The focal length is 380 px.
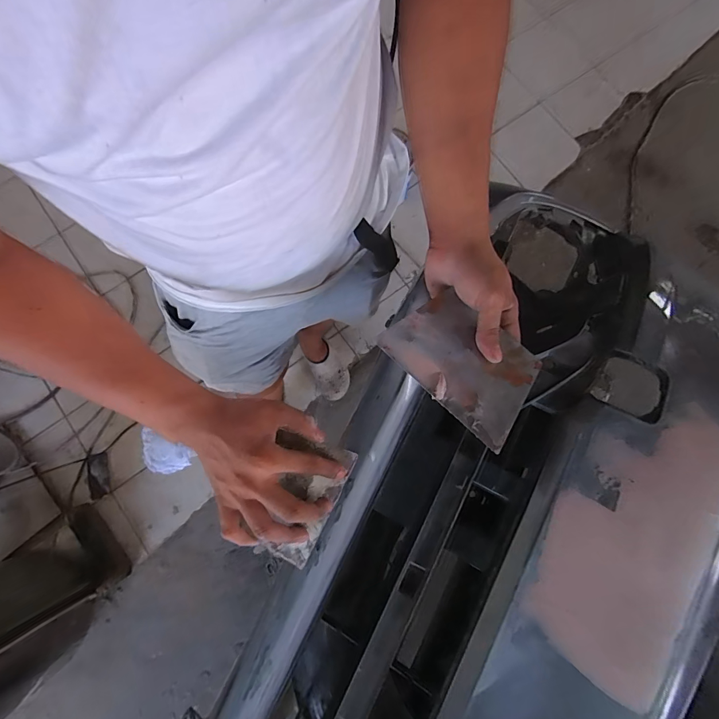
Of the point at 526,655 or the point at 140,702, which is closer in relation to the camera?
the point at 526,655

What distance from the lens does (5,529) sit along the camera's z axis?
4.010ft

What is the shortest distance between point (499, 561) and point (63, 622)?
4.338 ft

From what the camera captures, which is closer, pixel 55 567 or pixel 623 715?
pixel 623 715

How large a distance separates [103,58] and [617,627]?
0.556 metres

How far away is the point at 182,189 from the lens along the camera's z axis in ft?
0.828

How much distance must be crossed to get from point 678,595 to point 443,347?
332mm

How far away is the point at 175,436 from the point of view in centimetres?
35.3

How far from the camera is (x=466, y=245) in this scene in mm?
333

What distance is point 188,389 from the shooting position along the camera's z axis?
1.161 feet

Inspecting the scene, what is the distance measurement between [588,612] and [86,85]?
1.749ft

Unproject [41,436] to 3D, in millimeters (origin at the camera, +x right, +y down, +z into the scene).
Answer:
(-1083, 263, 1291)

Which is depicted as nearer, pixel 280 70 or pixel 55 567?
pixel 280 70

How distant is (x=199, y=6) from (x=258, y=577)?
4.370 ft

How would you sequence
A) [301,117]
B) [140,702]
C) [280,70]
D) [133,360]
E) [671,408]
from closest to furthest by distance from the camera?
[280,70]
[301,117]
[133,360]
[671,408]
[140,702]

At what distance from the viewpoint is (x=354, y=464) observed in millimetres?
394

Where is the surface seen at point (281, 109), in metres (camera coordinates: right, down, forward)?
(-0.049, -0.156, 0.236)

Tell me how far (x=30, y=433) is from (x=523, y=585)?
1580 mm

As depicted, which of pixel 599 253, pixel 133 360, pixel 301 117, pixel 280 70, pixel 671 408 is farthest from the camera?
pixel 599 253

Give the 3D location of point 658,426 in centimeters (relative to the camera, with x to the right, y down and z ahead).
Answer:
(31.5, 7.0, 39.9)

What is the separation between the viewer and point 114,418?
132.6 centimetres

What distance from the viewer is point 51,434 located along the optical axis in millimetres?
1292

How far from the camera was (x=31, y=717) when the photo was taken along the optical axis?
45.90 inches
